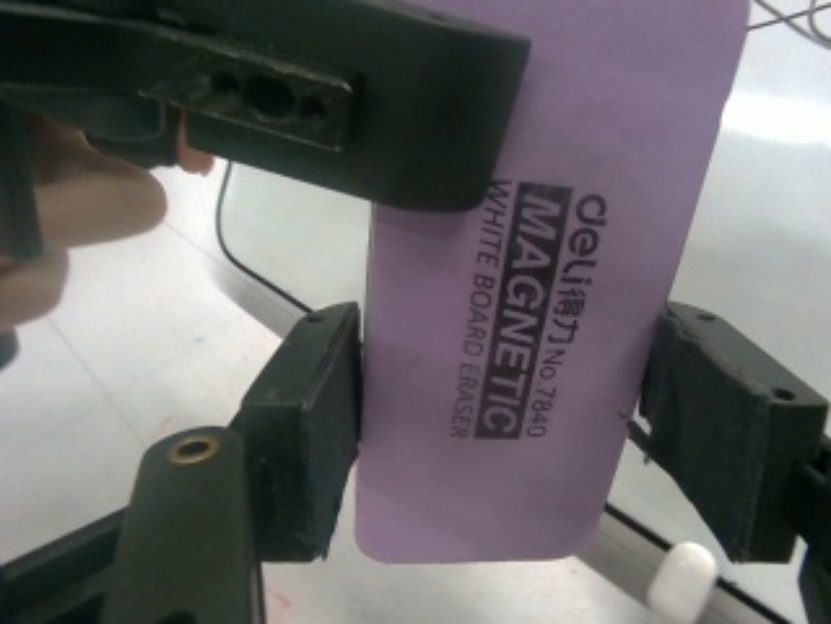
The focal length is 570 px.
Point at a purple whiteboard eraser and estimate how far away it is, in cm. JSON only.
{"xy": [518, 289], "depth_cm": 8.5}
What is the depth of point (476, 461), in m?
0.096
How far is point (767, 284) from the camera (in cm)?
14.8
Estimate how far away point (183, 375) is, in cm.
27.9
